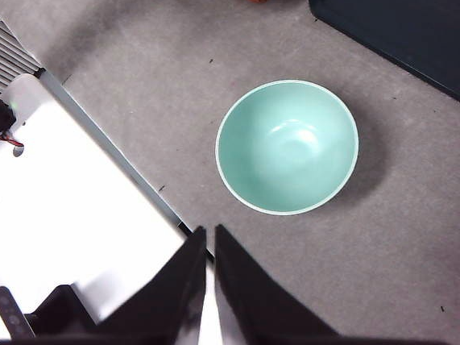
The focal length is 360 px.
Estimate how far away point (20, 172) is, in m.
0.481
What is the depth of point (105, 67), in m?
0.479
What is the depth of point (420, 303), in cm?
28.7
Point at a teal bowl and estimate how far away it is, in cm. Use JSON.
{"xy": [287, 147], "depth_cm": 36.1}
